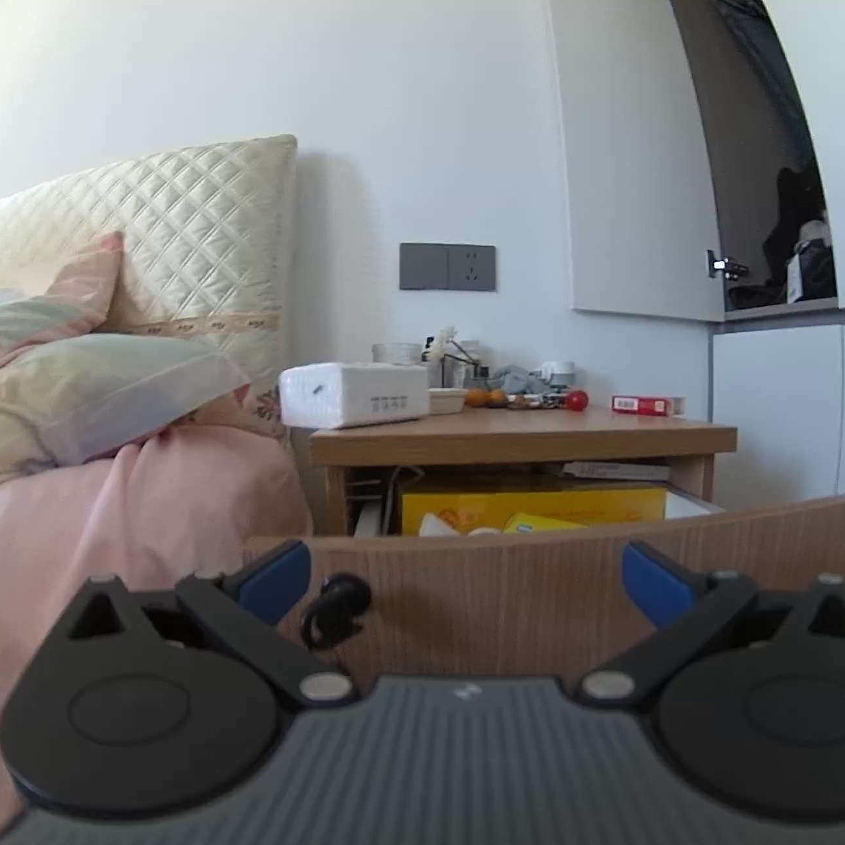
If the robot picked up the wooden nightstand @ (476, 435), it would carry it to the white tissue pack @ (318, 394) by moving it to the left in the frame.
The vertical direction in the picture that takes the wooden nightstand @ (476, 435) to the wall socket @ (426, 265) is up.
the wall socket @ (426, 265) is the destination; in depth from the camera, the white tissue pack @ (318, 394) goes farther
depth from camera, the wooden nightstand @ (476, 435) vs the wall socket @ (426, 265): closer
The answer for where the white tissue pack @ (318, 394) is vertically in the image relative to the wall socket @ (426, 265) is down.
